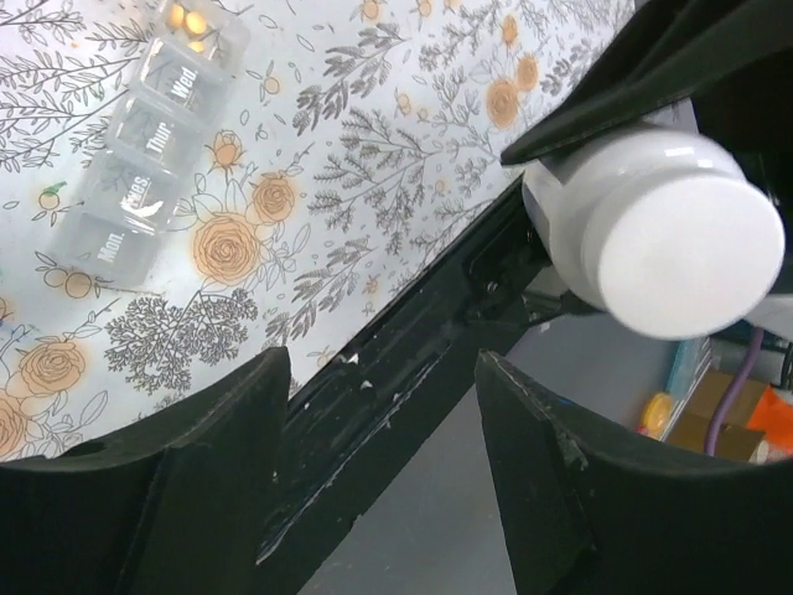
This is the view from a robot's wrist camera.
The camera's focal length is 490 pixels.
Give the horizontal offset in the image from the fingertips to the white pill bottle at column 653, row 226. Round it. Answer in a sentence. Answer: The lateral move that lines the hand up with the white pill bottle at column 653, row 226 is 6 centimeters right.
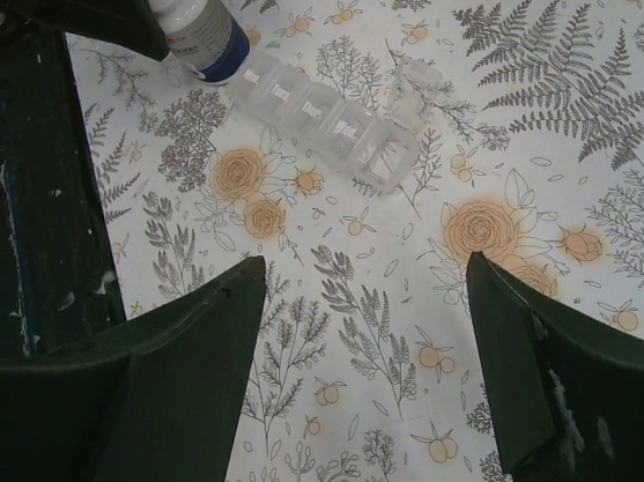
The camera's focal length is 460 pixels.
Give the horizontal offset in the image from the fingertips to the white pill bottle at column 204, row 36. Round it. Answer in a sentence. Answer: The lateral move that lines the hand up with the white pill bottle at column 204, row 36 is 11 centimeters left.
